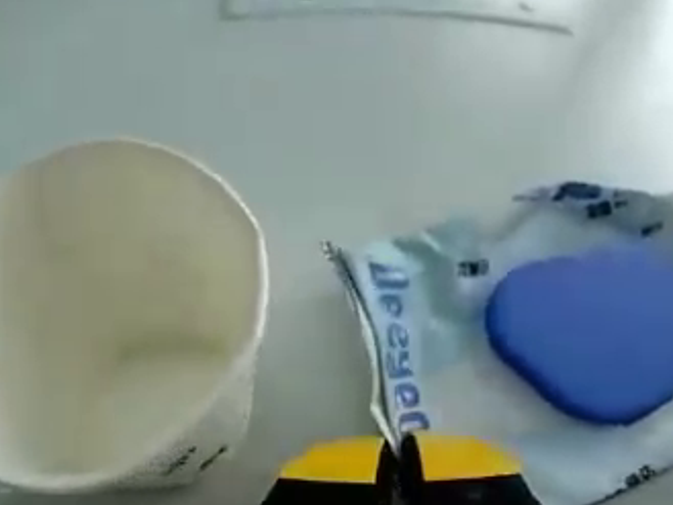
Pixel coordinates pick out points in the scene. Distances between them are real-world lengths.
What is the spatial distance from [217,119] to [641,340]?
0.22m

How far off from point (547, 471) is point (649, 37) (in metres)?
0.49

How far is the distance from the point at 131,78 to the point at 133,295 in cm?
17.8

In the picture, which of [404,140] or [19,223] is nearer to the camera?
[19,223]

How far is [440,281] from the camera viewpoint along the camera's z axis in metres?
0.15

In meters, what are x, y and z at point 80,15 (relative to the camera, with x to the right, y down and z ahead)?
(-0.223, -0.197, 0.280)

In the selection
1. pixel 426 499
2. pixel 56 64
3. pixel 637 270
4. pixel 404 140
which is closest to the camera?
pixel 426 499

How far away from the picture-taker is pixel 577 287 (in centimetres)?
14.9

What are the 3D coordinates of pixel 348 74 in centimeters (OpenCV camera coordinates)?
(0.5, -10.1, 23.4)

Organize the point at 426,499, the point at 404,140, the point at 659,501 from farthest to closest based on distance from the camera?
the point at 404,140 > the point at 659,501 > the point at 426,499

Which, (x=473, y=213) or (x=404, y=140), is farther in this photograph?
(x=404, y=140)

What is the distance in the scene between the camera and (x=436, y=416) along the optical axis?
126 millimetres

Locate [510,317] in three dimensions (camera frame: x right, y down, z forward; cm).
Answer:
(6.0, 2.3, 14.0)

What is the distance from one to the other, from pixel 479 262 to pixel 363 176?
65 millimetres

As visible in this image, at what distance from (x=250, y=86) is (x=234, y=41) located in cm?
5.6

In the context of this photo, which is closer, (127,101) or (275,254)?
(275,254)

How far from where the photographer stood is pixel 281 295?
0.508 ft

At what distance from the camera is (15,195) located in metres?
0.07

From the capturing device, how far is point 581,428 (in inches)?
4.83

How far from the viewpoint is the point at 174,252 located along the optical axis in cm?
9.2

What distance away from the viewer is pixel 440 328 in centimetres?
14.2

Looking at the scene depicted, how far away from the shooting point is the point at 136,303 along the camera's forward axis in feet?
0.36

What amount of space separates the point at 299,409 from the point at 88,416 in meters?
0.07
